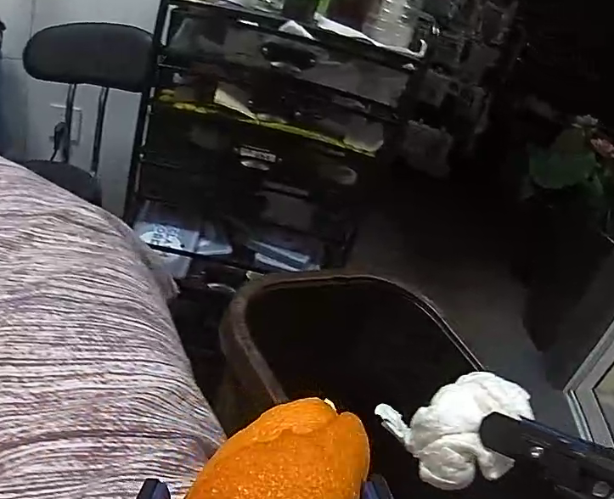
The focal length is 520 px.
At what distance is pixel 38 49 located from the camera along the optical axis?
90.4 cm

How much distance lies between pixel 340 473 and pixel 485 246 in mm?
2495

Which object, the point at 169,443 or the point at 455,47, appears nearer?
the point at 169,443

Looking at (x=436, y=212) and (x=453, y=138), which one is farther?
(x=453, y=138)

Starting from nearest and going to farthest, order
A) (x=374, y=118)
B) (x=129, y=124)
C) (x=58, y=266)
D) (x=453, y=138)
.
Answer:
1. (x=58, y=266)
2. (x=374, y=118)
3. (x=129, y=124)
4. (x=453, y=138)

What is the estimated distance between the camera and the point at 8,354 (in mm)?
207

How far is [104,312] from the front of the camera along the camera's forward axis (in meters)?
0.252

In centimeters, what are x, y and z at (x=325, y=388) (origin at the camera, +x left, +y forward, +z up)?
(-2.0, 52.0, -14.1)

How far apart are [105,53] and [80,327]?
2.709 ft

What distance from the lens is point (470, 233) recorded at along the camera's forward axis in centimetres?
252.1

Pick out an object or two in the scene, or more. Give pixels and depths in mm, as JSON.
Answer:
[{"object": "dark bin", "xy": [266, 316], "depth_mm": 418}, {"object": "striped bedcover", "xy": [11, 400], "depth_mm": 192}]

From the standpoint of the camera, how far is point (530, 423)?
22.5 centimetres

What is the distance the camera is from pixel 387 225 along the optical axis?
228.5cm

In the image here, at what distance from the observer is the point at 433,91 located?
2732mm

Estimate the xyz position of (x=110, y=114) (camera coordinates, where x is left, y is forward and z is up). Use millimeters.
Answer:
(402, 1028, 301)

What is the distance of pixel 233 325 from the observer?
350mm

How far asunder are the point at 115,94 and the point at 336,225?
57.1 centimetres

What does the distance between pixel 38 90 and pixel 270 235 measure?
0.779m
